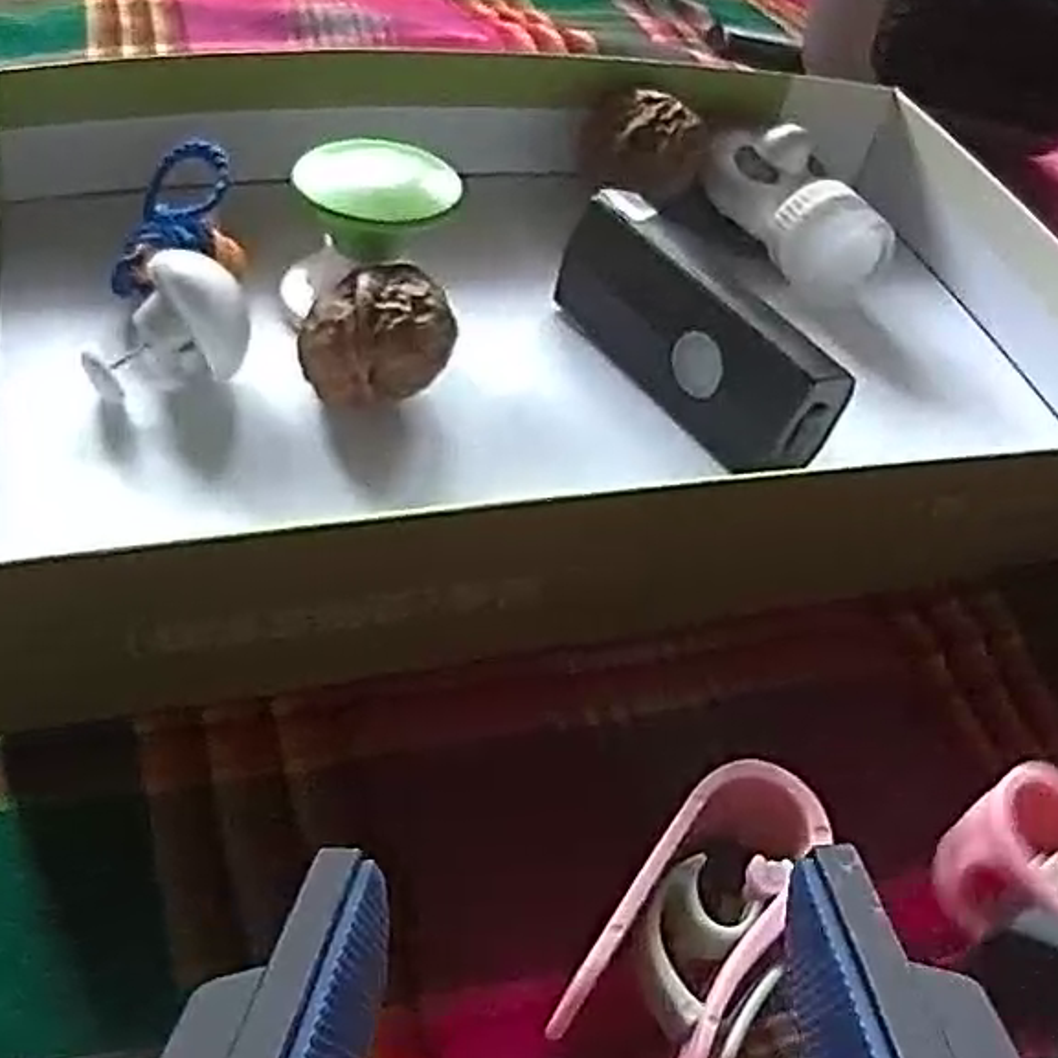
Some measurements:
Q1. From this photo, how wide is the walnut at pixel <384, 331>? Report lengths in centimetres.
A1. 2.8 centimetres.

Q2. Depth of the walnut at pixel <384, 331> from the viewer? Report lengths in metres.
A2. 0.188 metres.

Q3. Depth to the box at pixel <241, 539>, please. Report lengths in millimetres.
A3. 134 millimetres.

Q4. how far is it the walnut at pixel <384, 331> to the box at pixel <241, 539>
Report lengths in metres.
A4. 0.067 metres.

